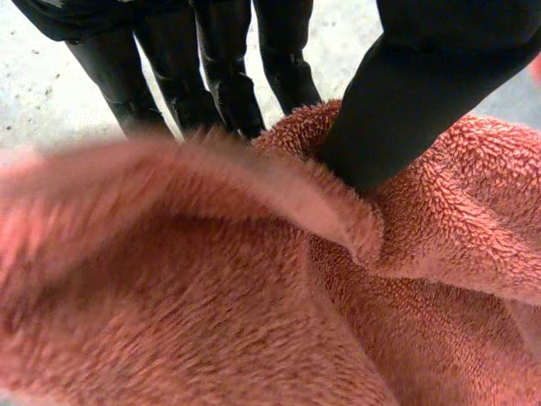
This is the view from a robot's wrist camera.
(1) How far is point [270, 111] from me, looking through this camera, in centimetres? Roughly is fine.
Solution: Roughly 80 cm.
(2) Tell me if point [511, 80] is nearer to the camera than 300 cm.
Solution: Yes
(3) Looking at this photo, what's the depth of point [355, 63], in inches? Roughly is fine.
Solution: It's roughly 35 in from the lens.
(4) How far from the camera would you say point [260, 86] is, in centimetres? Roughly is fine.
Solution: 80 cm from the camera.
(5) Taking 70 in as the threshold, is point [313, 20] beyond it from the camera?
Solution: No
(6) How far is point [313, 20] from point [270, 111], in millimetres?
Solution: I get 291 mm.
